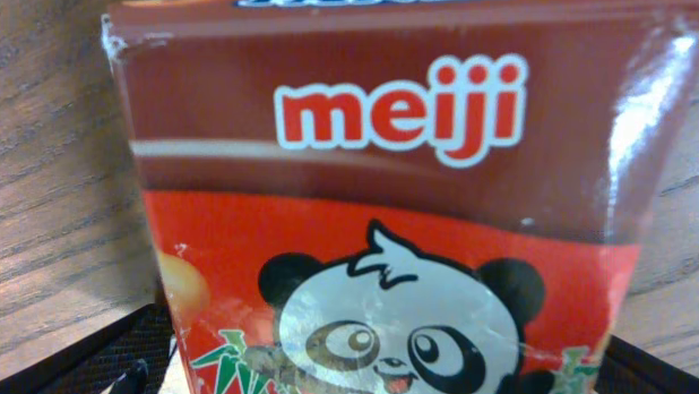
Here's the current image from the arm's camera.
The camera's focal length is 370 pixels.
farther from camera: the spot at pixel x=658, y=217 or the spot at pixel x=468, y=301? The spot at pixel x=658, y=217 sits farther back.
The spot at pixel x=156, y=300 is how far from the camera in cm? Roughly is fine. The spot at pixel x=156, y=300 sits about 9 centimetres away.
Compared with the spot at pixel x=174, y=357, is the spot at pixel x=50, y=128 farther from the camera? no
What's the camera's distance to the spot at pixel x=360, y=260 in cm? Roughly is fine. Looks like 6 centimetres.
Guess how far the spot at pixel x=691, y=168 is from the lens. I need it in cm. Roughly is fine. 8 centimetres from the camera.
